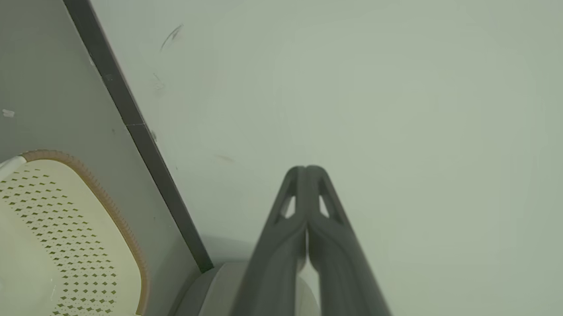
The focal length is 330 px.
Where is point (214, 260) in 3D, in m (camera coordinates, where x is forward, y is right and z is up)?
(0.888, -0.171, -0.266)

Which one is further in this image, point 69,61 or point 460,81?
point 69,61

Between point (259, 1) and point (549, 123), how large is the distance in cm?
51.5

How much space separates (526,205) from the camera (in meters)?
0.59

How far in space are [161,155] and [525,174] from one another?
2.422 ft

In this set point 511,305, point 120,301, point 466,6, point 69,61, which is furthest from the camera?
point 511,305

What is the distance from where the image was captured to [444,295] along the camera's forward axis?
2.453ft

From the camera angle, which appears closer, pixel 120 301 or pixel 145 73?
pixel 120 301

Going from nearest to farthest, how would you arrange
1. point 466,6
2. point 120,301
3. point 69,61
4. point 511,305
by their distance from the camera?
point 466,6 < point 120,301 < point 69,61 < point 511,305

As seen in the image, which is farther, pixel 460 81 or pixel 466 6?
pixel 460 81

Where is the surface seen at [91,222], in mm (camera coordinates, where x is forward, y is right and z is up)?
(464, -255, -86)

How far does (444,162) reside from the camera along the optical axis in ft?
1.92

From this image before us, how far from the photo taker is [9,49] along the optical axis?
0.47 metres

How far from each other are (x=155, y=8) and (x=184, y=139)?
269 millimetres

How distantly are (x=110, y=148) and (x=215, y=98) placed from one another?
0.779 feet

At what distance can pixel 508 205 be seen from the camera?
599 millimetres

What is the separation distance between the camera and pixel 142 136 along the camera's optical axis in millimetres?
712

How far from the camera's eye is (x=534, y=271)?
0.67 metres

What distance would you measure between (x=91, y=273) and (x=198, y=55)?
375 millimetres

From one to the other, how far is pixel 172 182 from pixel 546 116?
2.503 ft

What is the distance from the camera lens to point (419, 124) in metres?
0.55

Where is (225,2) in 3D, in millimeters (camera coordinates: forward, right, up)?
(497, -87, 244)

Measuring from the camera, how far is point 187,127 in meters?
0.68
